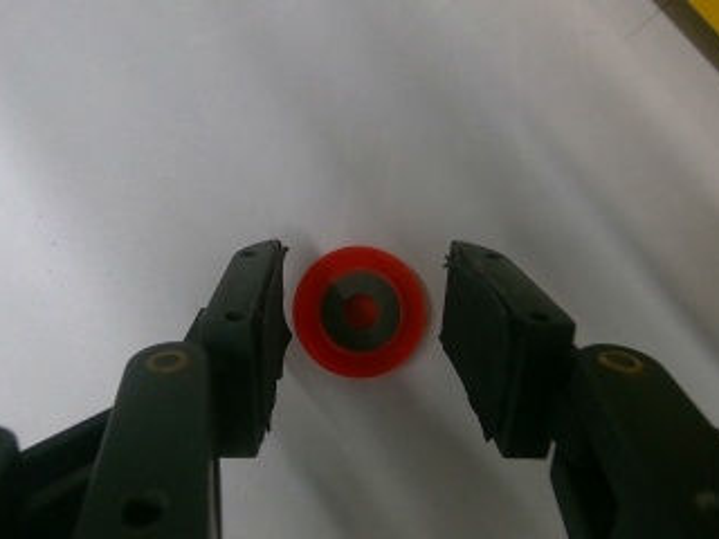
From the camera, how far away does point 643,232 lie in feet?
0.407

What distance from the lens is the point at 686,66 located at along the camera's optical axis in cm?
12.9

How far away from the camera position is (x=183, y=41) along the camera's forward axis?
0.399ft

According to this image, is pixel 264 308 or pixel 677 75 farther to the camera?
pixel 677 75

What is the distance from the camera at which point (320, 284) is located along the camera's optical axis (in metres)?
0.110

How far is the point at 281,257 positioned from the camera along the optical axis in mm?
115

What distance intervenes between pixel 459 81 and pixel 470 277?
0.061 meters

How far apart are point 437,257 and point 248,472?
68 mm

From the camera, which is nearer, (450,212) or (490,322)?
(490,322)

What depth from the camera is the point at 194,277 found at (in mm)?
115

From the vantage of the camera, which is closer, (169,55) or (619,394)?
(619,394)

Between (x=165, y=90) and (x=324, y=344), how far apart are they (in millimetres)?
75

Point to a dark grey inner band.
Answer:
[360, 313]

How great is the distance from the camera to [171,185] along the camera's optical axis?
0.117 m

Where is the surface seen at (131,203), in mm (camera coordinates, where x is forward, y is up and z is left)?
(116, 16, 56)

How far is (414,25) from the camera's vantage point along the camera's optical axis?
0.126 meters

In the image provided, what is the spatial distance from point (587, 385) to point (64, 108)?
0.129 m

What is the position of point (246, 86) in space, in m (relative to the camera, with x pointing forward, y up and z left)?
(0.121, 0.046, 0.029)
